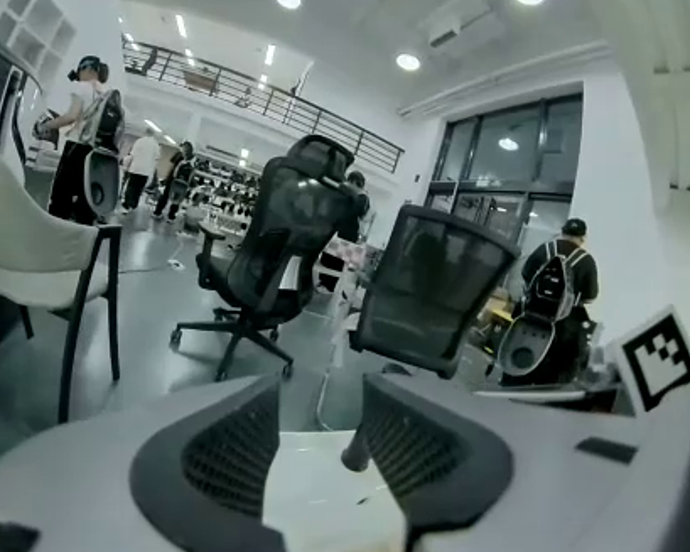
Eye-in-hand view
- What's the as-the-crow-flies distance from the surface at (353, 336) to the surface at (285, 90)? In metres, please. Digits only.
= 6.56
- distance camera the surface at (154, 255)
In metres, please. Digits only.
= 2.15
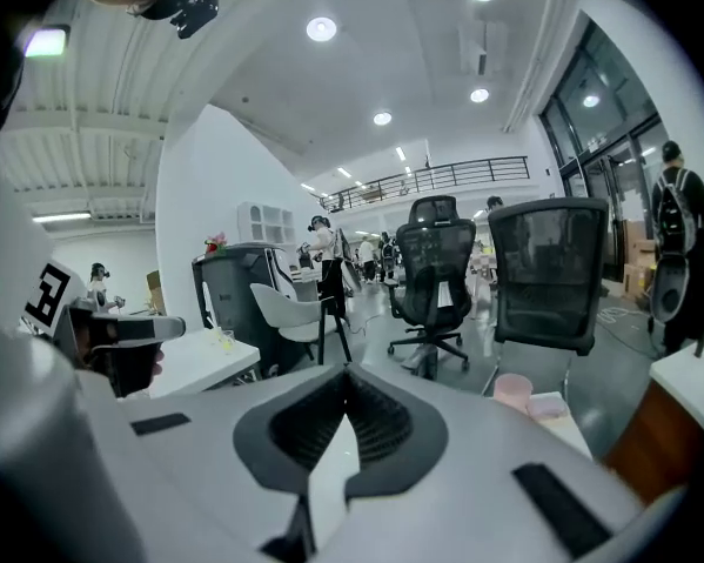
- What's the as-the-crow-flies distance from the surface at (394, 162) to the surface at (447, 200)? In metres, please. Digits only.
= 6.19
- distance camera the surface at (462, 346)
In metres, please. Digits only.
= 1.36
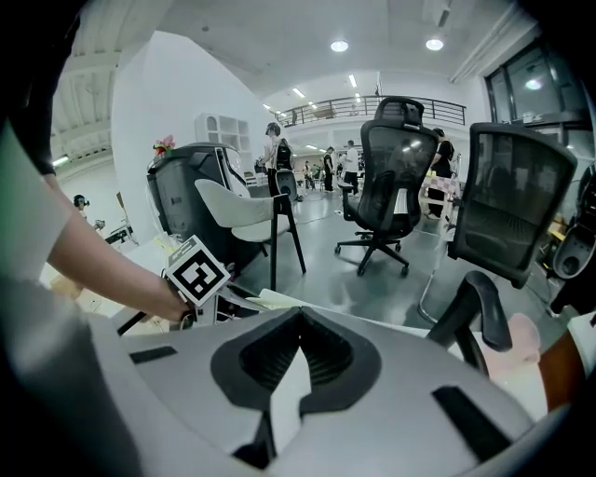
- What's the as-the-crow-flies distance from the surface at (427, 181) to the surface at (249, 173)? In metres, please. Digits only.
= 2.79
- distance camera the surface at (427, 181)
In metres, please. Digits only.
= 1.25
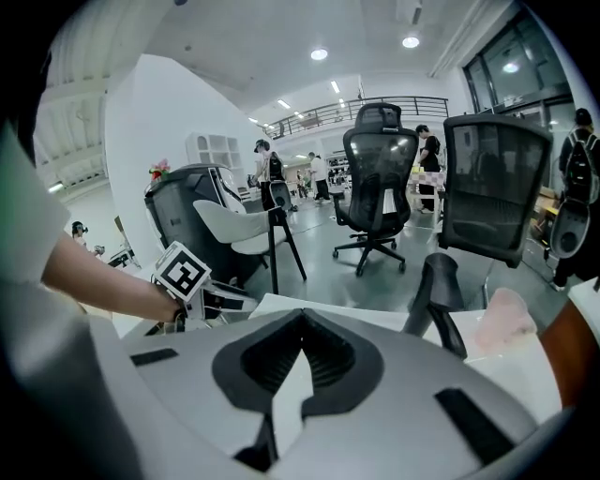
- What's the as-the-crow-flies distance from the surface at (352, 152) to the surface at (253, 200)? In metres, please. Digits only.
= 1.82
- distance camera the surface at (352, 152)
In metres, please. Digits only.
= 0.71
